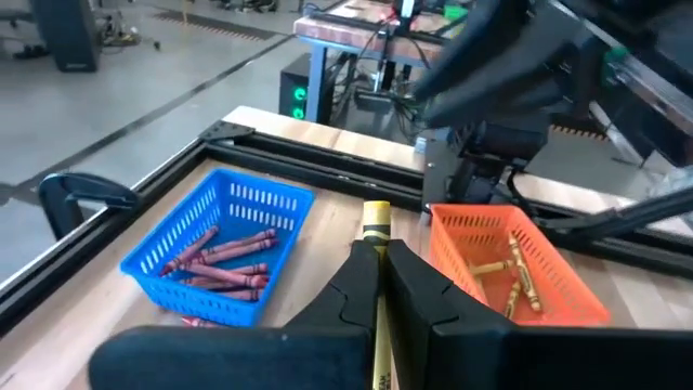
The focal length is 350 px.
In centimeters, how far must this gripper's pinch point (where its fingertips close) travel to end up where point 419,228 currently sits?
34.1

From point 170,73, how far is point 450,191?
10.463 ft

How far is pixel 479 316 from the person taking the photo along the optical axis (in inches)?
2.39

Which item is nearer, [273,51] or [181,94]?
[181,94]

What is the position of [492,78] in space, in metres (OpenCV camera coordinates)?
(0.070, -0.059, 0.171)

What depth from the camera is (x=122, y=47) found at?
10.763 ft

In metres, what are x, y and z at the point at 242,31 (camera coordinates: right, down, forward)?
(-1.316, -2.047, 4.296)

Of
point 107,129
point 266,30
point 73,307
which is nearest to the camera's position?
point 73,307

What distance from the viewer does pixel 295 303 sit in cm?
32.3

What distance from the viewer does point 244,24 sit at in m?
4.528

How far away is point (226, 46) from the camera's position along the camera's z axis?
3781 millimetres

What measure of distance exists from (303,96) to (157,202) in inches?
62.78

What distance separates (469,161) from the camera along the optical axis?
0.423 metres

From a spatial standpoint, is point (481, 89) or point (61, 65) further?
point (61, 65)

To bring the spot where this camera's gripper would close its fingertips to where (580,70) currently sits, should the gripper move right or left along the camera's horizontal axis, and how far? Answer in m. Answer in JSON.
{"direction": "right", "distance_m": 0.090}

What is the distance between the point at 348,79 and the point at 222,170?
221.7 centimetres

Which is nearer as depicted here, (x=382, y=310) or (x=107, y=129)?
(x=382, y=310)

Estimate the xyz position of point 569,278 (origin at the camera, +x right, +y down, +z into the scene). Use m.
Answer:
(0.207, 0.076, 0.327)

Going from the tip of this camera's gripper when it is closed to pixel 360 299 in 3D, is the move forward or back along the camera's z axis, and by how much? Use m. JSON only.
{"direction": "back", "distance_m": 0.042}

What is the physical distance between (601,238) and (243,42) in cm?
426.9

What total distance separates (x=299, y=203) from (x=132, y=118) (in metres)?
2.377

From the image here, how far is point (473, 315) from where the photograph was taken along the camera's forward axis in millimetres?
61

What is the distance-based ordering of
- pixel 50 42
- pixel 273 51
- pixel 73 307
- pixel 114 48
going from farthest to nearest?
pixel 273 51 → pixel 114 48 → pixel 50 42 → pixel 73 307

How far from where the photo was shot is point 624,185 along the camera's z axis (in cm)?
252.1

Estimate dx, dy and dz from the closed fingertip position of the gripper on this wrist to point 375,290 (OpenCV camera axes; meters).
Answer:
(-0.005, 0.000, -0.038)

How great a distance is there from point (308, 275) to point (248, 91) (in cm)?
281.7

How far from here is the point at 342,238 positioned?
40.3cm
